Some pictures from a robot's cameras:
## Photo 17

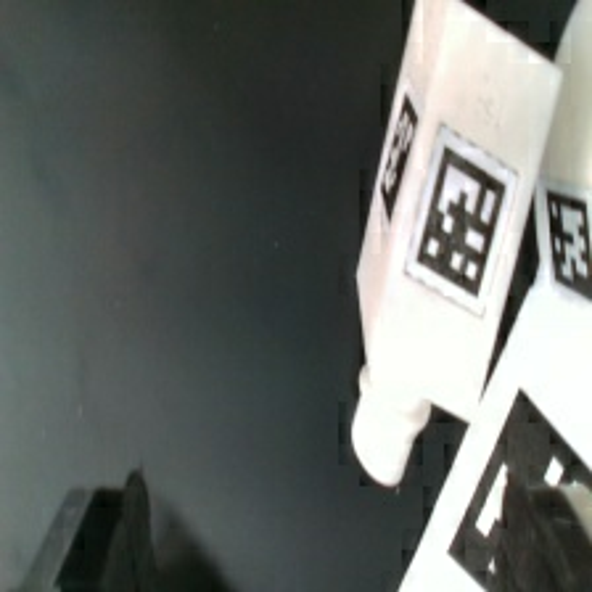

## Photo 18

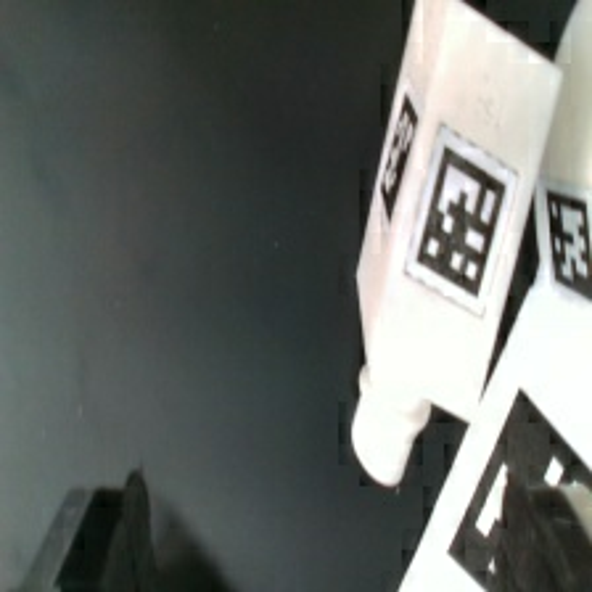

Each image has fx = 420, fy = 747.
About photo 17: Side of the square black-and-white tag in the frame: right.
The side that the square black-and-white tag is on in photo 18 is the right.
